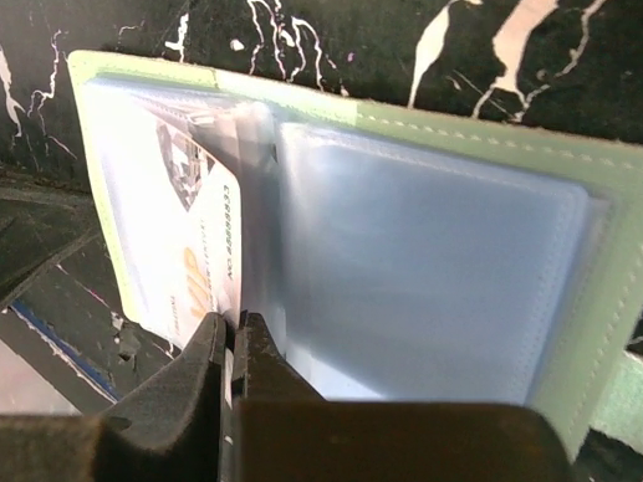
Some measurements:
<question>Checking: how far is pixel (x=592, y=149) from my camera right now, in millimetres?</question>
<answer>98 millimetres.</answer>
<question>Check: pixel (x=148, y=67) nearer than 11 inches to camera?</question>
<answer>Yes.</answer>
